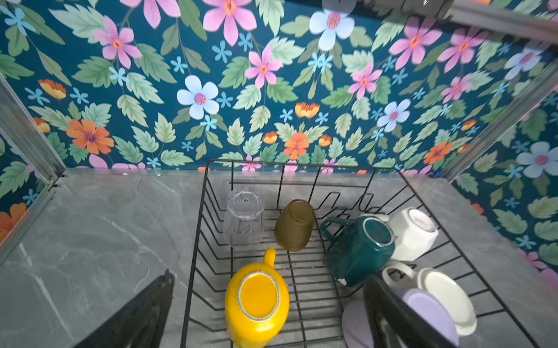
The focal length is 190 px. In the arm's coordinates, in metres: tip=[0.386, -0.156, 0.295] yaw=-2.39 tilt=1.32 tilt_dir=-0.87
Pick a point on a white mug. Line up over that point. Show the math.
White mug: pixel (413, 232)
Where the gripper would land: below the picture
Gap right in the picture: about 0.273 m
Gap up in the picture: about 0.142 m
Picture right, in the arm's axes = (cos(yaw), sin(yaw)) = (cos(-2.39), sin(-2.39)) = (-0.731, -0.683)
Picture up, in the arm's axes = (-sin(yaw), cos(yaw)) = (0.683, -0.731)
Move = gap right * picture right + gap up * picture up = 0.273 * (-0.731, -0.683) + 0.142 * (0.683, -0.731) = (-0.103, -0.290) m
New position = tip + move = (0.386, -0.156) + (-0.103, -0.290) = (0.283, -0.446) m
Distance to move = sqrt((-0.103)^2 + (-0.290)^2) = 0.308 m
Lined up already (within 0.02 m)? 0.308 >= 0.02, so no
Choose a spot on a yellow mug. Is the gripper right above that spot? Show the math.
Yellow mug: pixel (256, 301)
Where the gripper would land: below the picture
Gap right in the picture: about 0.015 m
Gap up in the picture: about 0.044 m
Picture right, in the arm's axes = (cos(yaw), sin(yaw)) = (cos(-2.39), sin(-2.39)) = (-0.731, -0.683)
Picture up, in the arm's axes = (-sin(yaw), cos(yaw)) = (0.683, -0.731)
Move = gap right * picture right + gap up * picture up = 0.015 * (-0.731, -0.683) + 0.044 * (0.683, -0.731) = (0.019, -0.042) m
New position = tip + move = (0.386, -0.156) + (0.019, -0.042) = (0.405, -0.198) m
Distance to move = sqrt(0.019^2 + (-0.042)^2) = 0.046 m
Lined up (within 0.02 m)? 0.046 >= 0.02, so no
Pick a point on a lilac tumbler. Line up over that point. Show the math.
Lilac tumbler: pixel (429, 310)
Where the gripper would land: below the picture
Gap right in the picture: about 0.210 m
Gap up in the picture: about 0.031 m
Picture right, in the arm's axes = (cos(yaw), sin(yaw)) = (cos(-2.39), sin(-2.39)) = (-0.731, -0.683)
Picture up, in the arm's axes = (-sin(yaw), cos(yaw)) = (0.683, -0.731)
Move = gap right * picture right + gap up * picture up = 0.210 * (-0.731, -0.683) + 0.031 * (0.683, -0.731) = (-0.132, -0.166) m
New position = tip + move = (0.386, -0.156) + (-0.132, -0.166) = (0.254, -0.322) m
Distance to move = sqrt((-0.132)^2 + (-0.166)^2) = 0.212 m
Lined up already (within 0.02 m)? 0.212 >= 0.02, so no
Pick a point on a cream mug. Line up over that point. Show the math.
Cream mug: pixel (444, 295)
Where the gripper would land: below the picture
Gap right in the picture: about 0.296 m
Gap up in the picture: about 0.065 m
Picture right, in the arm's axes = (cos(yaw), sin(yaw)) = (cos(-2.39), sin(-2.39)) = (-0.731, -0.683)
Picture up, in the arm's axes = (-sin(yaw), cos(yaw)) = (0.683, -0.731)
Move = gap right * picture right + gap up * picture up = 0.296 * (-0.731, -0.683) + 0.065 * (0.683, -0.731) = (-0.172, -0.250) m
New position = tip + move = (0.386, -0.156) + (-0.172, -0.250) = (0.214, -0.406) m
Distance to move = sqrt((-0.172)^2 + (-0.250)^2) = 0.303 m
Lined up already (within 0.02 m)? 0.303 >= 0.02, so no
